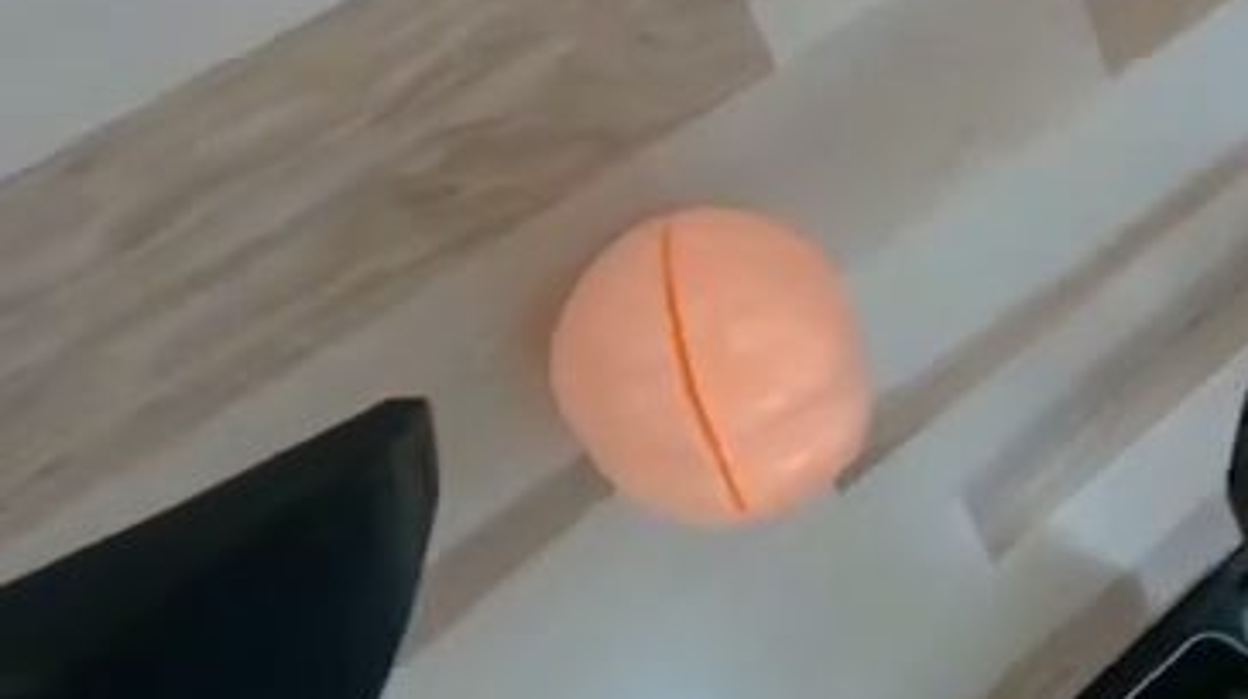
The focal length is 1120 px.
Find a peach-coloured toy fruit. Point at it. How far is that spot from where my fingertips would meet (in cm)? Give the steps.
Where the fingertips would meet: pixel (827, 442), depth ≈ 11.0 cm
Peach-coloured toy fruit: pixel (708, 368), depth ≈ 16.5 cm
Ahead = object depth − fingertip depth = 16.5 − 11.0 = 5.5 cm
Right of the fingertips ≈ -1.2 cm
Down from the fingertips ≈ -0.1 cm
Distance = √(ahead² + right² + down²) = √(5.5² + (-1.2)² + (-0.1)²) = 5.6 cm
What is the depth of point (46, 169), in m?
0.159
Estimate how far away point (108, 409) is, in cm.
16.9
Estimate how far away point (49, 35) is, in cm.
15.6
